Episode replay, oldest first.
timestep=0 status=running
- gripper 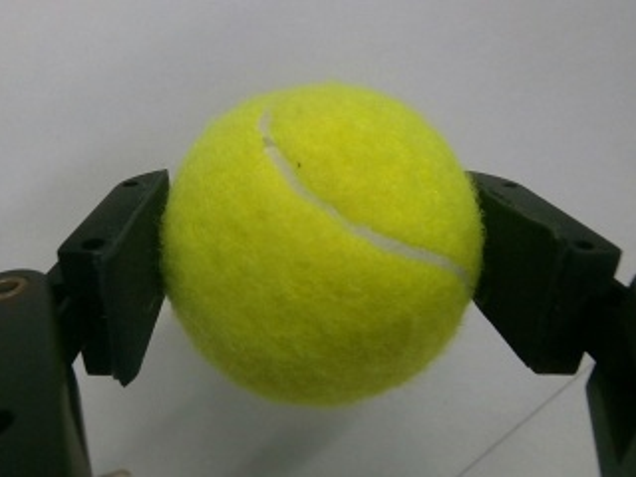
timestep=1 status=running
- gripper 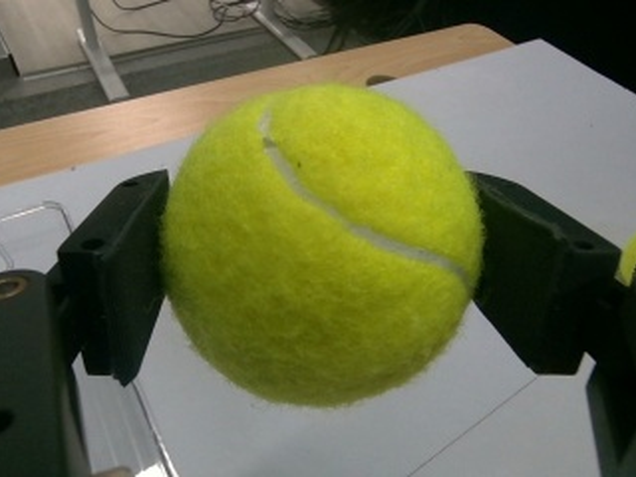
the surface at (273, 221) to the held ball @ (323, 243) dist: 0.9 cm
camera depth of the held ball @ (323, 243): 7.4 cm
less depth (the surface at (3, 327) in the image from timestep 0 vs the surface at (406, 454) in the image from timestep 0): the surface at (3, 327) in the image from timestep 0
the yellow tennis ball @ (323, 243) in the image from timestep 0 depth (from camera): 7.5 cm
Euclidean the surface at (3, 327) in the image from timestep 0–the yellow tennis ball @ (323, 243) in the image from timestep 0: 5.2 cm
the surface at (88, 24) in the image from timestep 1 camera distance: 153.2 cm
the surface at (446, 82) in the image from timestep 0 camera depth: 20.2 cm
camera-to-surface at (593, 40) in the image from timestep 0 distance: 22.5 cm
